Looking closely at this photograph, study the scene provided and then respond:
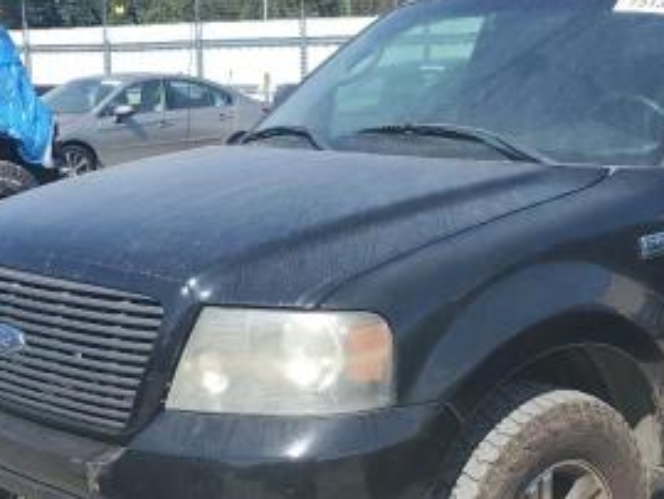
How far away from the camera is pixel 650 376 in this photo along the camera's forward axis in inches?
129

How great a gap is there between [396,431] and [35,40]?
38.1 metres

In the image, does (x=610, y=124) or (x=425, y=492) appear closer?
(x=425, y=492)

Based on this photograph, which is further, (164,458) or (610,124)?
(610,124)

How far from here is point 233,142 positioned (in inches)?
171

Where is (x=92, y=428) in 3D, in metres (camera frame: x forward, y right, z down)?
(2.78, -0.53, 0.40)

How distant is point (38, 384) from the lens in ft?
9.65

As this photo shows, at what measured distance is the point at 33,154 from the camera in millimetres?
11479

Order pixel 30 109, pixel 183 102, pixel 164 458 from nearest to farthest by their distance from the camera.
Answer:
pixel 164 458 → pixel 30 109 → pixel 183 102

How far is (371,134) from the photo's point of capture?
152 inches

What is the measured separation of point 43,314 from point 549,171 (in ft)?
4.43

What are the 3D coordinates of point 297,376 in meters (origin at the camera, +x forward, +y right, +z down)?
(2.64, -0.07, 0.27)

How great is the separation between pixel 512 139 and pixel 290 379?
1250 millimetres

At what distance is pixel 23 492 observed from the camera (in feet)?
9.75

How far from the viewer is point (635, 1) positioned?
388 centimetres

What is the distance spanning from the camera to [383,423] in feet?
8.59

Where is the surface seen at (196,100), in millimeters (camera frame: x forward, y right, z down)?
(15718, -1641, -1810)

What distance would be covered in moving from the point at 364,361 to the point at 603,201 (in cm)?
91

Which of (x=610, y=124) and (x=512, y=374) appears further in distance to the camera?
(x=610, y=124)

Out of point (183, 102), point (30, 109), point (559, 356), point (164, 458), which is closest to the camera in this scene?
point (164, 458)

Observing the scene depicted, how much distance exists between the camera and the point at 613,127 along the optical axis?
3511 millimetres

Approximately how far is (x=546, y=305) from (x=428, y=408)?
0.44 metres

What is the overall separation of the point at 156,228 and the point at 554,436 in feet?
3.54
